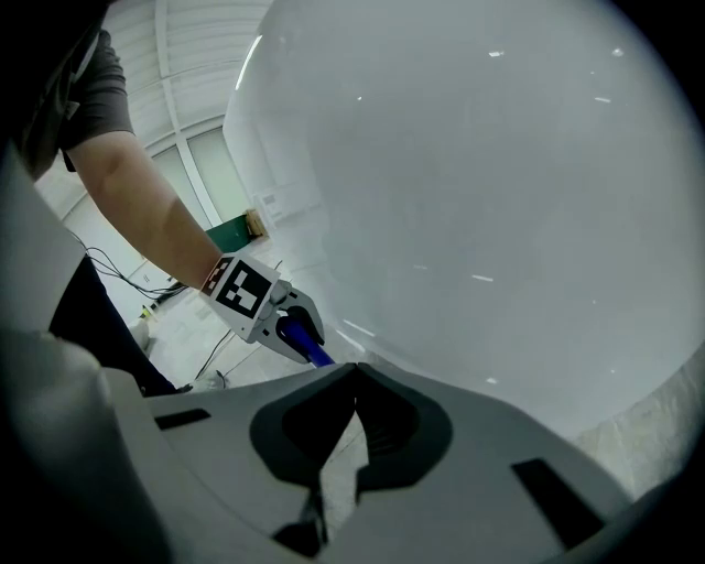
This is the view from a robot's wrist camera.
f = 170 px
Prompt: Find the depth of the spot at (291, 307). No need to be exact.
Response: ~10 in

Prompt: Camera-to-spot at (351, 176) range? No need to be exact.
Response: ~7 in

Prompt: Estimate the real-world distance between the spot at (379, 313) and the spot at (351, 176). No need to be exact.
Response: ~9 in

